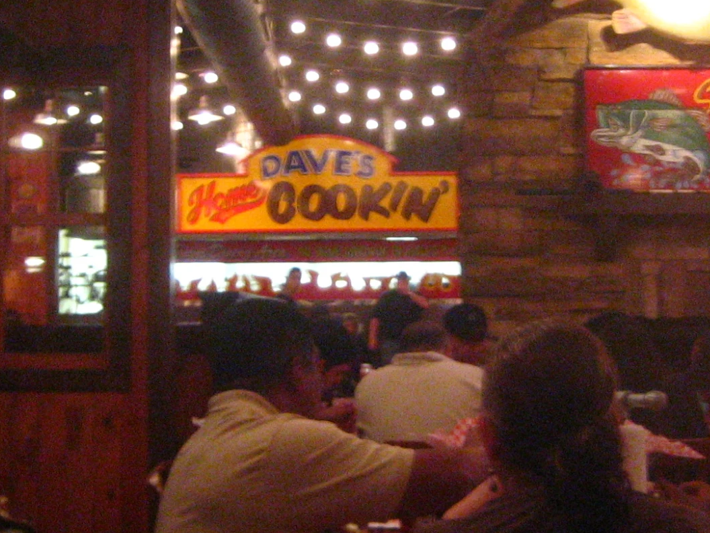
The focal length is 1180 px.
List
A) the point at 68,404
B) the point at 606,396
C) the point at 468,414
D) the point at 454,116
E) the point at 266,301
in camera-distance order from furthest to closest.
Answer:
1. the point at 454,116
2. the point at 68,404
3. the point at 468,414
4. the point at 266,301
5. the point at 606,396

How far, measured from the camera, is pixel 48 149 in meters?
6.18

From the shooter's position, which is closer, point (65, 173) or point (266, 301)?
point (266, 301)

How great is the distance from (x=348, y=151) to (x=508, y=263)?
342 inches

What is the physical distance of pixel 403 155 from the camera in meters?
20.8

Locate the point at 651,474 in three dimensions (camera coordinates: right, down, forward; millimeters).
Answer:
(830, 583, 3379)

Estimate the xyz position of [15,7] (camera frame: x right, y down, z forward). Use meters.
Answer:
(-1.81, -1.38, 6.18)

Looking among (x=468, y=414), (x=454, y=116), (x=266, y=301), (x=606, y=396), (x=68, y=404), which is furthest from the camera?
(x=454, y=116)

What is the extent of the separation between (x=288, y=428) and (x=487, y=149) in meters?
4.40

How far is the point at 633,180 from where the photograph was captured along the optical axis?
6.37 m

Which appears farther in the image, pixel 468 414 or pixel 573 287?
pixel 573 287

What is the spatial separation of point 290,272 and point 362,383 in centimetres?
1111

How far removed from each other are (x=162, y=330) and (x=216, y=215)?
904cm

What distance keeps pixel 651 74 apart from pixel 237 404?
4618 mm

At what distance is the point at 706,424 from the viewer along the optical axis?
4.90 m

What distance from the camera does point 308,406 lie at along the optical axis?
8.46 feet

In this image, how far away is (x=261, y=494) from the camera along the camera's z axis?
2.22 metres

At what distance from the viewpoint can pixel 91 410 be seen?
6.01m

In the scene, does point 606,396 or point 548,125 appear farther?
point 548,125

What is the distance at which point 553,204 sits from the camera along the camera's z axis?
6.43 metres

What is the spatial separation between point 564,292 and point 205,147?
14.0 m

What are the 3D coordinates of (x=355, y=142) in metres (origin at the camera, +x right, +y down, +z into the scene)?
(0.00, -1.61, 15.34)

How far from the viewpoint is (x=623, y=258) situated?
6.40 m
